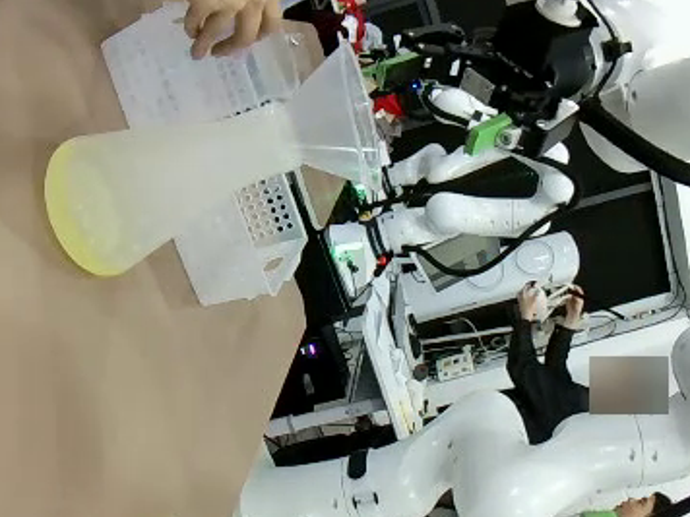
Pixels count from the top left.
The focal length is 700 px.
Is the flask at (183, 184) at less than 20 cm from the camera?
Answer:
No.
